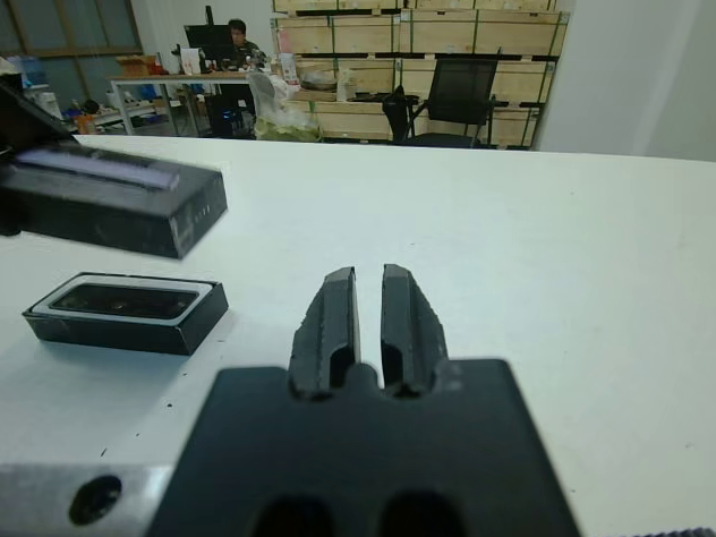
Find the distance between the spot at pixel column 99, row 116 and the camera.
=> Around 370.1 centimetres.
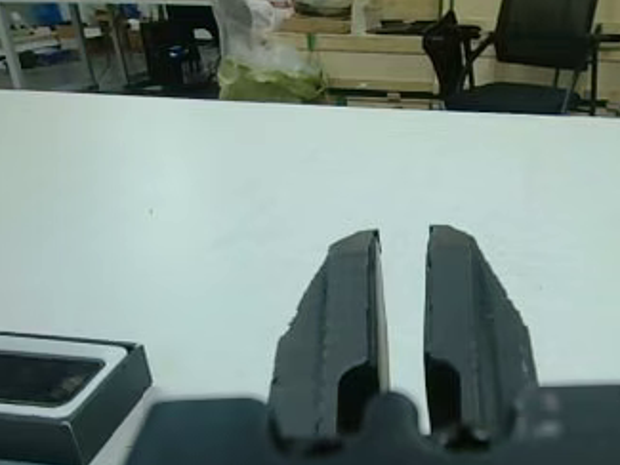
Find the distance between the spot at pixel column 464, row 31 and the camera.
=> Around 234.7 centimetres.
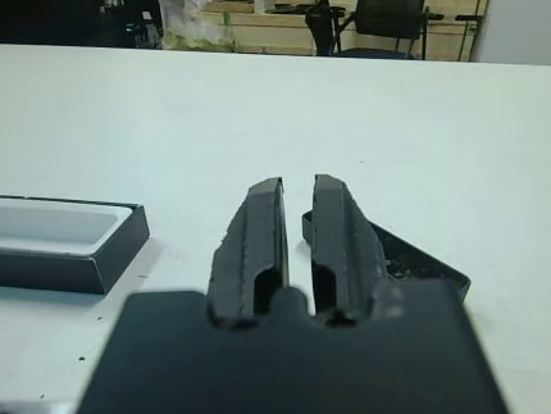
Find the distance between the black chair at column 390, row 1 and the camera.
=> Around 219.1 centimetres.
